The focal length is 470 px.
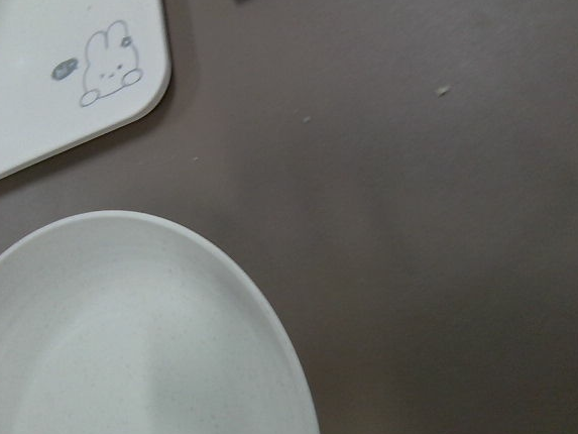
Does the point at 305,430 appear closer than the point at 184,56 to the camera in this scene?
Yes

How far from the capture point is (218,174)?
29.5 centimetres

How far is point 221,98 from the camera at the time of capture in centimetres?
30.8

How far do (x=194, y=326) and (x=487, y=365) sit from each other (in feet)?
0.438

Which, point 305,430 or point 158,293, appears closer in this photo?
point 305,430

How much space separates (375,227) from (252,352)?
0.097 meters

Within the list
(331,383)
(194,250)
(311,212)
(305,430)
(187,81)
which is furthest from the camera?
(187,81)

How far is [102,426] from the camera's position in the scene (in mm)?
207

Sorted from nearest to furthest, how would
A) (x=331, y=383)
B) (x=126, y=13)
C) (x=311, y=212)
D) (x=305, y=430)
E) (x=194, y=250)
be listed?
(x=305, y=430), (x=194, y=250), (x=331, y=383), (x=311, y=212), (x=126, y=13)

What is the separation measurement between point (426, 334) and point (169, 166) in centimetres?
19.2

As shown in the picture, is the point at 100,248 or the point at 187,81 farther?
the point at 187,81

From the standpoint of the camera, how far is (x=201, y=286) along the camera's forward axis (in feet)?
0.664

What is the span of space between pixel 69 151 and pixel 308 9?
20.6 cm

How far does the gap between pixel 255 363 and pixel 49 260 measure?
10.7 cm

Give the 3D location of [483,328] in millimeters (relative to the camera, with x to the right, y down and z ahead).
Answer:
(90, 52, 218)

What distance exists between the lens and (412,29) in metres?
0.267

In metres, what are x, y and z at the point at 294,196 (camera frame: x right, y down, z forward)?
(0.003, -0.012, 0.271)

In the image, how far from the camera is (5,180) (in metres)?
0.375

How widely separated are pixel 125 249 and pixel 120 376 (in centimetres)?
5.8

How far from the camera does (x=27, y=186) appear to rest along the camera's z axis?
0.363m

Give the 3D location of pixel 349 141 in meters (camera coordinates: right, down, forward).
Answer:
(0.034, -0.043, 0.265)

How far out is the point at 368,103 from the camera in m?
0.266

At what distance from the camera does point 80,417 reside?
0.211 m
